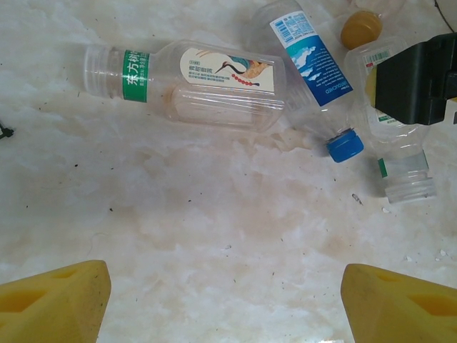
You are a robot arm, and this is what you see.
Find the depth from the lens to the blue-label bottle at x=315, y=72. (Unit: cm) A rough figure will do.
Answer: 25 cm
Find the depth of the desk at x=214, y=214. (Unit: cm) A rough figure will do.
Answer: 25 cm
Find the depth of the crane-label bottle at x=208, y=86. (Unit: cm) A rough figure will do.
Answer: 22 cm
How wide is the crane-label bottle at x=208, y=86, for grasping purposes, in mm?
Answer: 66 mm
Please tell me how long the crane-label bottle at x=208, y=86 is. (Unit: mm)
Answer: 160 mm
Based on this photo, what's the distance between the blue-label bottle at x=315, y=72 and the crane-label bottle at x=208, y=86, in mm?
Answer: 101 mm
